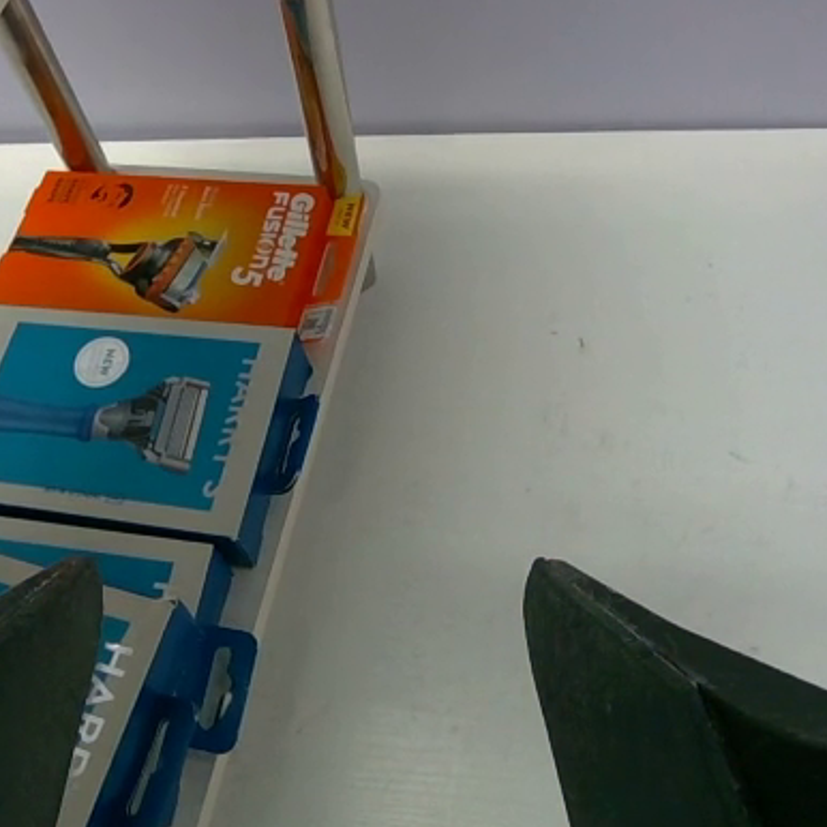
[request] From the wrist camera's view, if the gripper slides right, is it moving away from or toward the orange pack?
[reply] Away from.
[request] Would the NumPy slice img[:, img.shape[1] // 2:] include the orange pack?
[reply] No.
